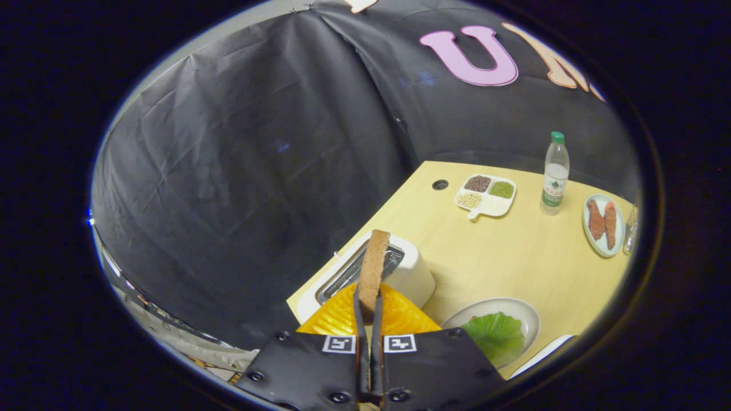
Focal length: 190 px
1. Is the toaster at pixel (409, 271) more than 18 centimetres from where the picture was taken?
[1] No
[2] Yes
[2] Yes
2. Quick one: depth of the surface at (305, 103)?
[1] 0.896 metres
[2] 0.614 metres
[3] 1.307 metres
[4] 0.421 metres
[2] 0.614 metres
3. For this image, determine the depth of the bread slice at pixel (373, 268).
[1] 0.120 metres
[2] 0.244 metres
[1] 0.120 metres
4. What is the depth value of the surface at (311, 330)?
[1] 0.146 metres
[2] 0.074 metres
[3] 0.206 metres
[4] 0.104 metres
[2] 0.074 metres
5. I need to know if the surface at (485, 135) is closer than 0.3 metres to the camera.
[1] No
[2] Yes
[1] No
